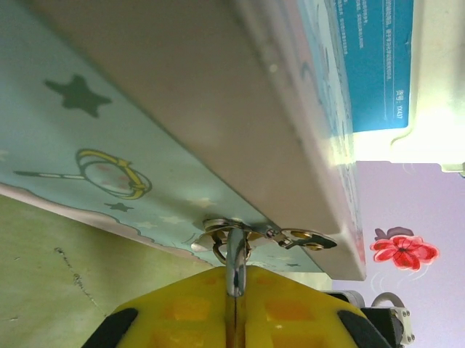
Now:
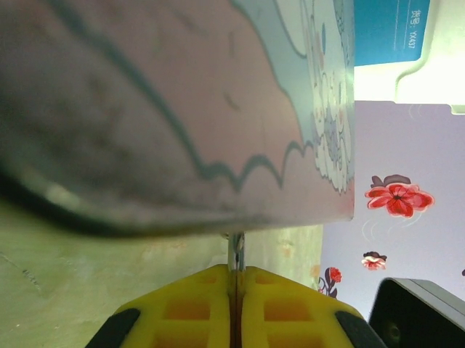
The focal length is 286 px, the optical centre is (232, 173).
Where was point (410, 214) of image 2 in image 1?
[418, 267]
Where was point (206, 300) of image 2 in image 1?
on the gripper
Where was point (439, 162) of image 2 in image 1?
[438, 213]
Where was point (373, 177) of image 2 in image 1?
[376, 230]
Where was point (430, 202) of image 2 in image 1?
[435, 254]
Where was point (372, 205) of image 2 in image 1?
[378, 258]
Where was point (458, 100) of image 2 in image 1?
[447, 159]
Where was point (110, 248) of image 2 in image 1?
hidden
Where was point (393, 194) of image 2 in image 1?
[398, 247]
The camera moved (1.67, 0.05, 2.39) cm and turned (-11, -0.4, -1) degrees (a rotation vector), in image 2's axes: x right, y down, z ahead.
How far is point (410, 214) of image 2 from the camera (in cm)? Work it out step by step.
Same point in image 1: (418, 267)
Lens distortion: small
Without the rotation = (418, 267) rotated by (11, 0.4, 1) degrees = (412, 212)
Shift in x = 412 - 410 = 2 px, too small to triangulate
Depth by eye: about 56.9 cm
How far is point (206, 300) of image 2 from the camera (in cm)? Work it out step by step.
Same point in image 1: it moves with the camera, so can't triangulate
Depth by eye: about 6.9 cm
